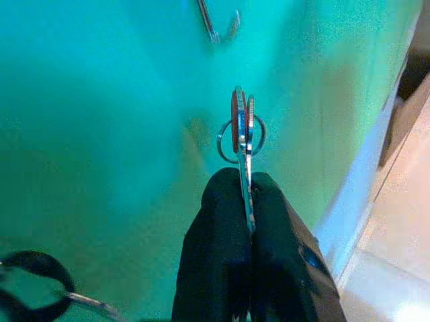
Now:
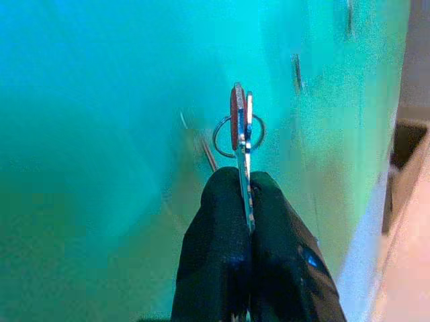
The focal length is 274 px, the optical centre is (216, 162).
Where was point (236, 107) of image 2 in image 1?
moved
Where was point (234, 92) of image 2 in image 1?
moved
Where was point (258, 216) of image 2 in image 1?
on the gripper
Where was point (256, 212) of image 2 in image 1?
on the gripper
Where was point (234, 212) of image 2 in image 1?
on the gripper
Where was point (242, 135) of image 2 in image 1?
moved
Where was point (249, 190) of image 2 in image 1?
on the gripper
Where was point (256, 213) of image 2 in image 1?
on the gripper
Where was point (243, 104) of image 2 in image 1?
moved
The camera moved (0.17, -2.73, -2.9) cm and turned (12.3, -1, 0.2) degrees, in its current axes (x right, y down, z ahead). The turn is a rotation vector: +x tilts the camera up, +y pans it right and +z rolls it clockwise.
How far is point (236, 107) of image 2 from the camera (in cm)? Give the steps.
In image 1: it moved, so can't triangulate
Depth ~ 8.2 cm
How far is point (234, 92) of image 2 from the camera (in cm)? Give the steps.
In image 1: it moved, so can't triangulate
Depth ~ 8.2 cm
